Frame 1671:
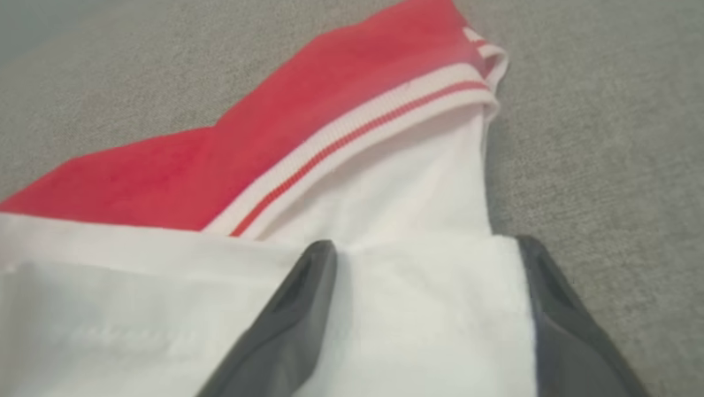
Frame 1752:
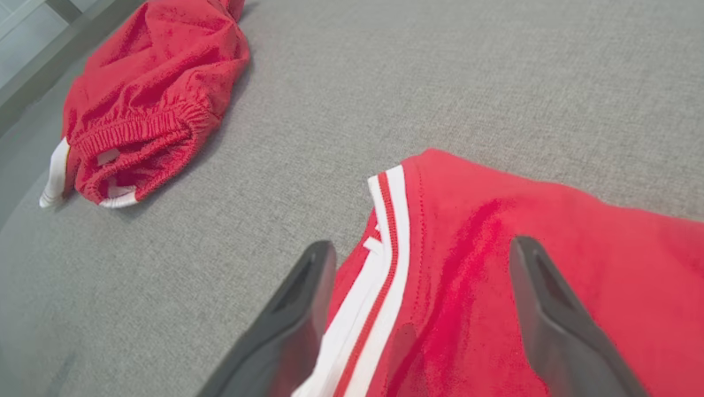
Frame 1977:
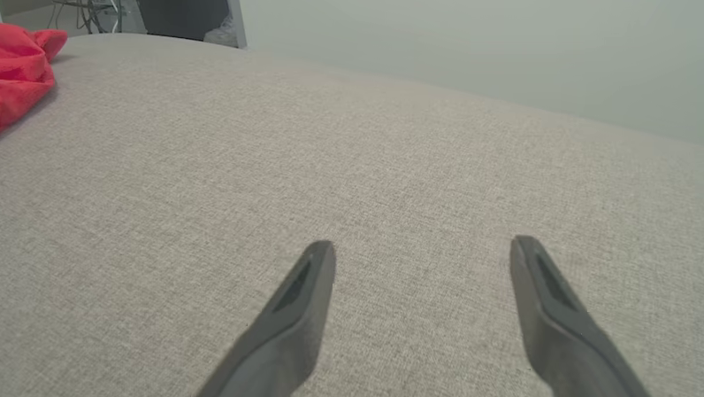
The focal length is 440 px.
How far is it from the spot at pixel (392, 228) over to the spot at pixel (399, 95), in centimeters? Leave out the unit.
19.8

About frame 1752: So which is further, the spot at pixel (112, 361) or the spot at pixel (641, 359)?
spot at pixel (112, 361)

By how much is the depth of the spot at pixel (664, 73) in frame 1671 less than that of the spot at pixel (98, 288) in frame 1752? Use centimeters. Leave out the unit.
20.1

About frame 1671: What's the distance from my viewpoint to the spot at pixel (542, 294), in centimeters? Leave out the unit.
7.7

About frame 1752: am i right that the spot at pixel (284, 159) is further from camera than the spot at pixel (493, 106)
Yes.

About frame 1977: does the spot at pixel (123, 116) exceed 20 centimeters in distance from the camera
Yes.

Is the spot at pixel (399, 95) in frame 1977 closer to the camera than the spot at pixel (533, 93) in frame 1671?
No.

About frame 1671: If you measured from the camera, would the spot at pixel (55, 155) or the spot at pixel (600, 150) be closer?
spot at pixel (600, 150)

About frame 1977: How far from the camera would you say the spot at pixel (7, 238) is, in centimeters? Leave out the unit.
25.1

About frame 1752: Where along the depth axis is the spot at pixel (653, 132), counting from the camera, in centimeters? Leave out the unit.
15.3

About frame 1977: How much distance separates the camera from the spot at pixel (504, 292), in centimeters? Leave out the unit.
18.8

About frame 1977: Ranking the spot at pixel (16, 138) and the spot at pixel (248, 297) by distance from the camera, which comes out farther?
spot at pixel (16, 138)

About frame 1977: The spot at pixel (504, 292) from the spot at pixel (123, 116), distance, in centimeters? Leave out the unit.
31.9

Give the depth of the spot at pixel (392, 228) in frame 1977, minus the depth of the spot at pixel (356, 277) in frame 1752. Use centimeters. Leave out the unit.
6.4

